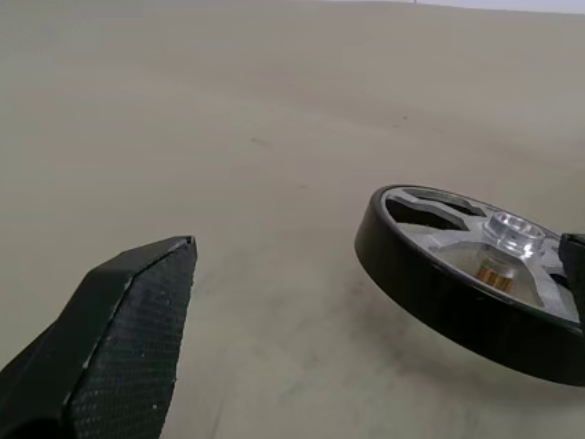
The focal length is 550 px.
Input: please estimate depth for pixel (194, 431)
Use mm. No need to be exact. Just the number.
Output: 120
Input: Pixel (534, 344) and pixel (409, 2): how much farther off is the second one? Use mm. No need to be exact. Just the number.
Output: 527
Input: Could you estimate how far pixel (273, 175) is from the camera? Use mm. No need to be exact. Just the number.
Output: 226
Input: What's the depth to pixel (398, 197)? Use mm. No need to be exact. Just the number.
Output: 162
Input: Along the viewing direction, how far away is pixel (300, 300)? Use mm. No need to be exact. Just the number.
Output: 158
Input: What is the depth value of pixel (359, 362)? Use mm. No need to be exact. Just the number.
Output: 138
